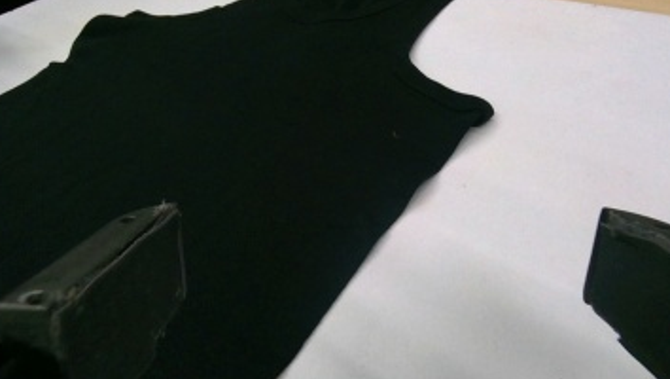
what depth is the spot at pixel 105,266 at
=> 6.4 cm.
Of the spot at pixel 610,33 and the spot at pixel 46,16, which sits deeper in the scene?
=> The spot at pixel 46,16.
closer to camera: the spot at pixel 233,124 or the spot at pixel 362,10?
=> The spot at pixel 233,124.
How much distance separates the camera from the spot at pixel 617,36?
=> 30.6 cm.
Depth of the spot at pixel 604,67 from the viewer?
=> 28.2 cm.
